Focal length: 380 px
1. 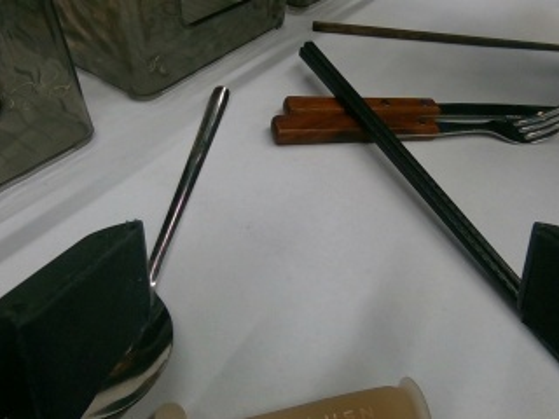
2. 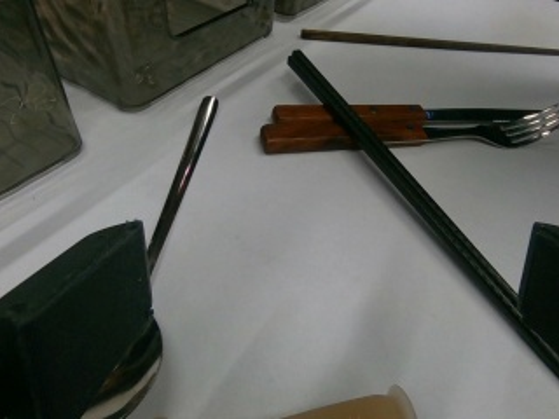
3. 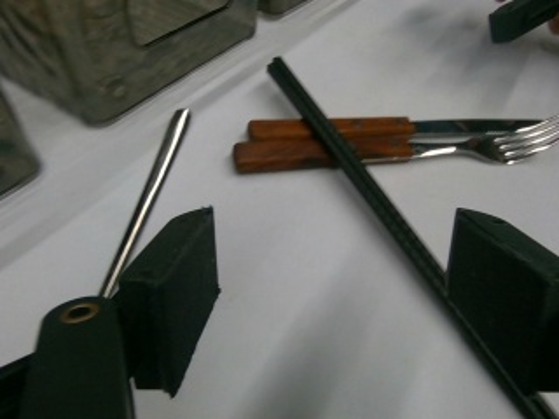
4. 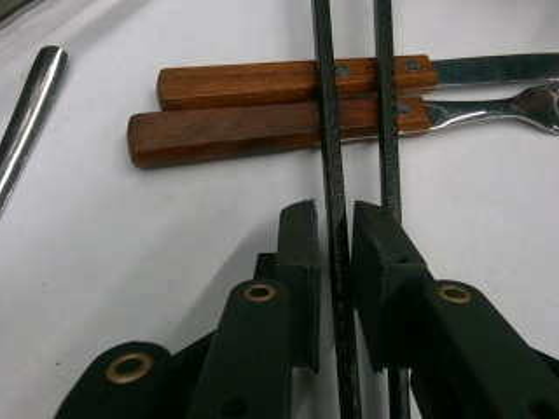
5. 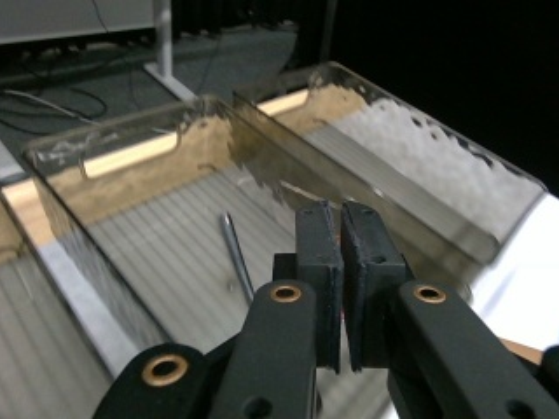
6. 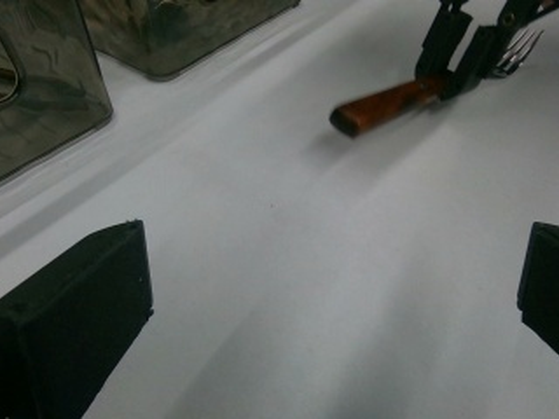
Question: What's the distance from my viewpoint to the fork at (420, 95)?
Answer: 198mm

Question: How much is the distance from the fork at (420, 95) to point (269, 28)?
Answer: 121mm

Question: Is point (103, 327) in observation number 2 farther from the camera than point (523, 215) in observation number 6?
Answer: No

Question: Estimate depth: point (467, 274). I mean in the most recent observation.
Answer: 147mm

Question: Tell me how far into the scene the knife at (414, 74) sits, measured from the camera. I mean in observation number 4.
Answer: 133mm

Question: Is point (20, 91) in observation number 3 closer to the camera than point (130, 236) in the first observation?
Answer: No

